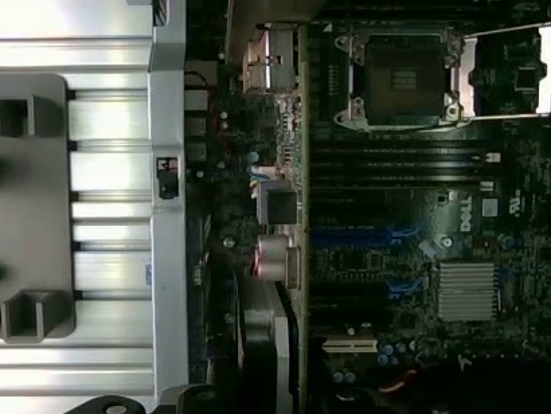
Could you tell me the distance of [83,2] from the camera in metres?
0.395

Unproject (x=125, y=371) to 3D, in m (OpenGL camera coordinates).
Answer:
(-0.123, -0.135, -0.426)

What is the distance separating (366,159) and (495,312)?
15.4 cm

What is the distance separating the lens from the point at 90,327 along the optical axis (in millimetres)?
422

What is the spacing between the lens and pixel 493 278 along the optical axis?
0.414m

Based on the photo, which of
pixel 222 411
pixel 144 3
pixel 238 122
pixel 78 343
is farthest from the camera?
pixel 78 343

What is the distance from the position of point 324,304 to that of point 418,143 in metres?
0.141

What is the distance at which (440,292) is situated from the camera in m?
0.412

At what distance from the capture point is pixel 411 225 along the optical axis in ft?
1.344

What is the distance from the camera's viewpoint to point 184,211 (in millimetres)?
248

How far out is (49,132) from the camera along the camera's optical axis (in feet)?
1.272

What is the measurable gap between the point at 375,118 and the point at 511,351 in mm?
211

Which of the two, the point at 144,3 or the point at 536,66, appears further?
the point at 536,66

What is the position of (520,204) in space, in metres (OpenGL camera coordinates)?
(0.186, 0.002, -0.415)

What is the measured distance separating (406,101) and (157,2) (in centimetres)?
21.4

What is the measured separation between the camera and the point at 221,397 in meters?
0.109

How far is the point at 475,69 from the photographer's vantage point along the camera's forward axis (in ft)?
1.288

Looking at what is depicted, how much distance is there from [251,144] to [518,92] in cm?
20.3

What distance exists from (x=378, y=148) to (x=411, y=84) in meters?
0.053

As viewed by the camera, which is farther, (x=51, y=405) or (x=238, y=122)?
(x=51, y=405)

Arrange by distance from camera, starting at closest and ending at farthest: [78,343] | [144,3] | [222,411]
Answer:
[222,411], [144,3], [78,343]

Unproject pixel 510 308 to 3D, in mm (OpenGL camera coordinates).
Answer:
(181, -78, -422)
